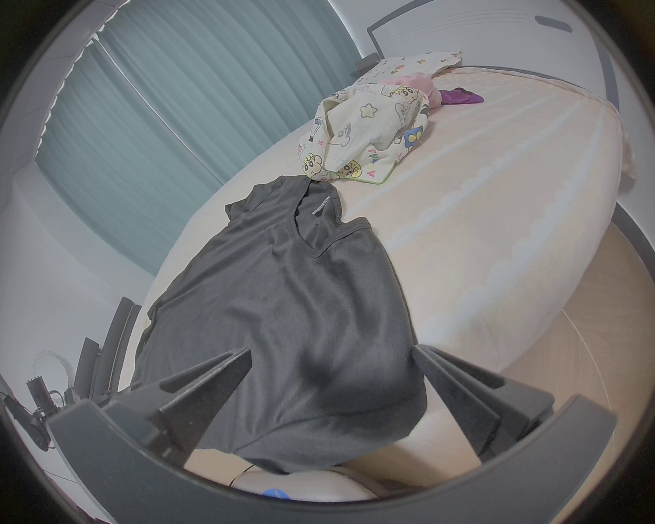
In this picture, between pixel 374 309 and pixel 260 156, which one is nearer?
pixel 374 309

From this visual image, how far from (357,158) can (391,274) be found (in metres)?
0.181

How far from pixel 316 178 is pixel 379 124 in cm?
11.8

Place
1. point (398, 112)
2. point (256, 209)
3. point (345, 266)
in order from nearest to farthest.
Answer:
point (345, 266) → point (398, 112) → point (256, 209)

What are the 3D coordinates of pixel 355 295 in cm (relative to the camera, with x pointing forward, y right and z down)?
(12.0, 1.9, 2.2)

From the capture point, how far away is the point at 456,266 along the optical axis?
106mm

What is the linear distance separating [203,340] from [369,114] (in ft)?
1.196

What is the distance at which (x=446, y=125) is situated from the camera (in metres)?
0.213

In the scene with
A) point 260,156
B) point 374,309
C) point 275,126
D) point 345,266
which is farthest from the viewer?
point 275,126

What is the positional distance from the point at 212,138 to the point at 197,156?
21.2 centimetres

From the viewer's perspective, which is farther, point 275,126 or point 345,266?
point 275,126

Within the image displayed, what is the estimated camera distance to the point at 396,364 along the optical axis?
8.8 cm

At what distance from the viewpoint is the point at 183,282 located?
13.60 inches

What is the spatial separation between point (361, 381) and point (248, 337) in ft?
0.379

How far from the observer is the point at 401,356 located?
0.292 ft

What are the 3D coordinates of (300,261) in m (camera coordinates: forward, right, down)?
(0.180, -0.027, -0.001)

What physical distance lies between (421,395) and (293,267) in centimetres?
15.2

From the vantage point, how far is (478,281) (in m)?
0.094

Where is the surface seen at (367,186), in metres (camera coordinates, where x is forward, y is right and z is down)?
(0.215, 0.052, -0.098)

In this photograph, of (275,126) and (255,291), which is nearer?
(255,291)

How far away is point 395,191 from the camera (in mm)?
183

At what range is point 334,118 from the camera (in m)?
0.213

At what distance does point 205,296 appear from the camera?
9.81 inches
